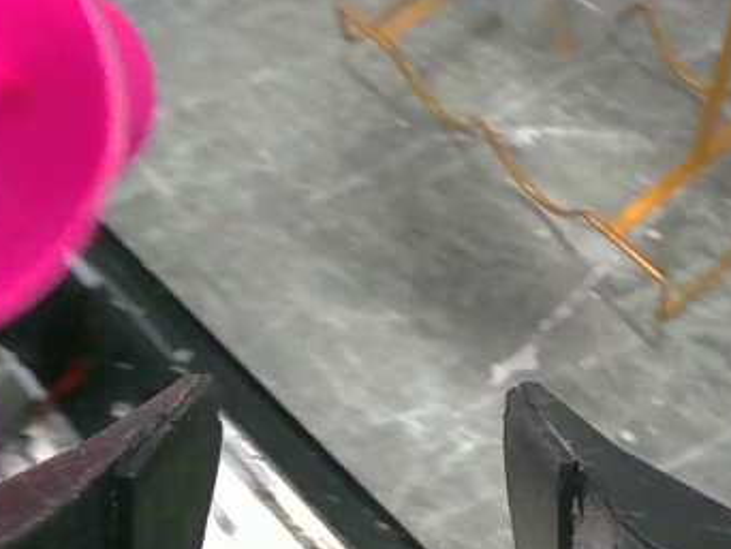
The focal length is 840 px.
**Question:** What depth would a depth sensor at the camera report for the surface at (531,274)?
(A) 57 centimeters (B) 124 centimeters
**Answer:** A

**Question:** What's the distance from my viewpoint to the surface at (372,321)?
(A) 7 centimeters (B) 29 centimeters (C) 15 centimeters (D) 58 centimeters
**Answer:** D

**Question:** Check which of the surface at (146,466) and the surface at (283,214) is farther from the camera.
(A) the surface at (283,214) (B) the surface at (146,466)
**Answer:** A

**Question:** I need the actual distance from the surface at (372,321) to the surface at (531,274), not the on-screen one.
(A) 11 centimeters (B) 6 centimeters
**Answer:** A

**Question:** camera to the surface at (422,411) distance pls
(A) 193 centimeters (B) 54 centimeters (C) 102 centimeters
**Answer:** B

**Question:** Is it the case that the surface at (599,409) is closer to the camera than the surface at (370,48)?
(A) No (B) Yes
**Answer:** B

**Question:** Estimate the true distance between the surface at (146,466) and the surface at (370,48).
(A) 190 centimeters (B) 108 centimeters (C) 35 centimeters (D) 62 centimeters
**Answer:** D

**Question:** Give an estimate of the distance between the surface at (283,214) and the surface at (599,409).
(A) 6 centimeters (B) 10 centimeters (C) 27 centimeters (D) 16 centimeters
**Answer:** C

